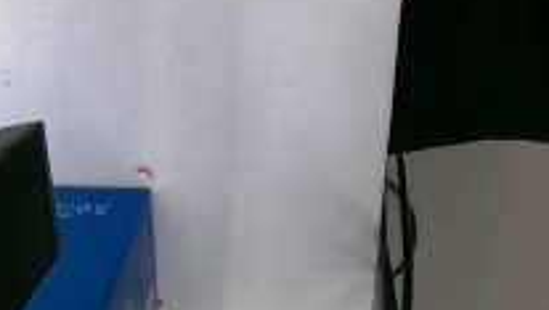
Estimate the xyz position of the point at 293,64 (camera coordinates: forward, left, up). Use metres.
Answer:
(0.317, -0.010, 0.050)

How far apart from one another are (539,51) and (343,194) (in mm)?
162

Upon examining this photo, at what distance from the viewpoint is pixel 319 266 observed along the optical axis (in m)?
0.367

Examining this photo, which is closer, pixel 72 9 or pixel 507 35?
pixel 72 9

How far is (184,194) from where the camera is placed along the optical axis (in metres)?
0.345

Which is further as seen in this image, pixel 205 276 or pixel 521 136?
pixel 521 136

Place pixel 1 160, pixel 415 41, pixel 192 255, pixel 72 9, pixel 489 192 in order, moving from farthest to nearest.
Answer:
pixel 489 192
pixel 415 41
pixel 192 255
pixel 72 9
pixel 1 160

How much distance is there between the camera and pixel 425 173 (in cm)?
93.2

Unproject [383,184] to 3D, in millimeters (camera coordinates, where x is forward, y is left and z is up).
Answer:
(348, -65, -17)

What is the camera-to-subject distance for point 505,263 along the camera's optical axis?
1.009 meters

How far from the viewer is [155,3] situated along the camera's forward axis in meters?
0.303

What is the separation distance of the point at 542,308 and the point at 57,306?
3.353 feet

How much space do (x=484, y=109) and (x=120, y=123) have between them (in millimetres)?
245

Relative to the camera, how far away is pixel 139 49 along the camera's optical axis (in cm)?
31.2

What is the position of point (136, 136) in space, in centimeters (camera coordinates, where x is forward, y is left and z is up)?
(33.1, 7.9, 1.1)

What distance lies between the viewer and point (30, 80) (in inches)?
12.48

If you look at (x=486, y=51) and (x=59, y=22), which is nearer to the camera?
(x=59, y=22)

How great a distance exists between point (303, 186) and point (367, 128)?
0.052m

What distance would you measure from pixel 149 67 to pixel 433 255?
78.9 centimetres

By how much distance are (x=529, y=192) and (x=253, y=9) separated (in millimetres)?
793

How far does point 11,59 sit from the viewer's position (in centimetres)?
31.2

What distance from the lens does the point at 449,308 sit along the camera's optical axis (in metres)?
1.040

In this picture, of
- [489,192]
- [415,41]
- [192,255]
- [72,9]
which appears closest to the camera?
[72,9]
